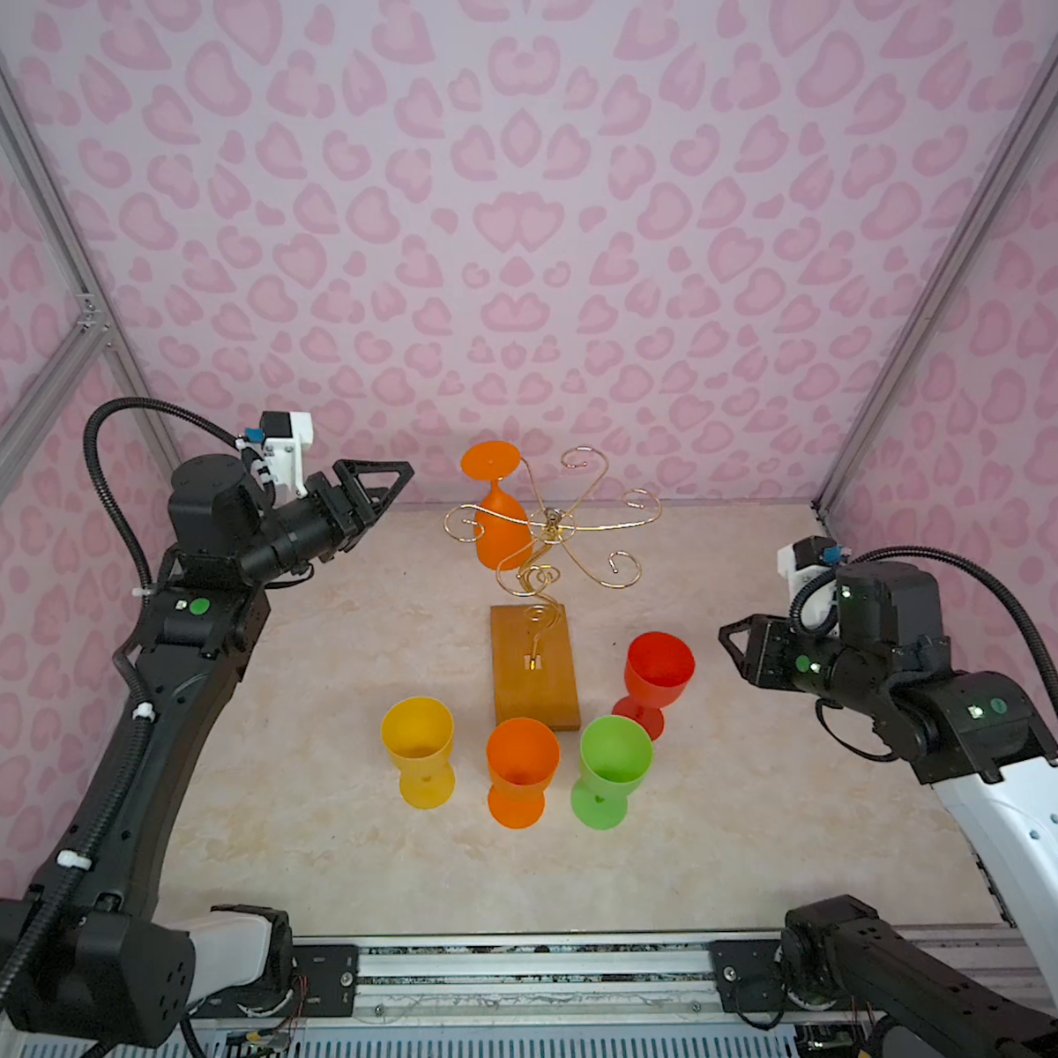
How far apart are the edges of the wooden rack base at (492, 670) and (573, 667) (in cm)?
12.2
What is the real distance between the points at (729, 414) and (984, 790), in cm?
80.5
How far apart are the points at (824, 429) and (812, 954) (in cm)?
83.1
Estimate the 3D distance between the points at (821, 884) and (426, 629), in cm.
63.5
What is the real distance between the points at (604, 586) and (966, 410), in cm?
65.0
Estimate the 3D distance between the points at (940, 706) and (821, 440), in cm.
82.9
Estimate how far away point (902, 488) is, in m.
1.06
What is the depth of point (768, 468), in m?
1.21
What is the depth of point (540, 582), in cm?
84.4
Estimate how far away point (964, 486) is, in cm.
93.3
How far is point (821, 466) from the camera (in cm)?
120.5
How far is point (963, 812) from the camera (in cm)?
45.1
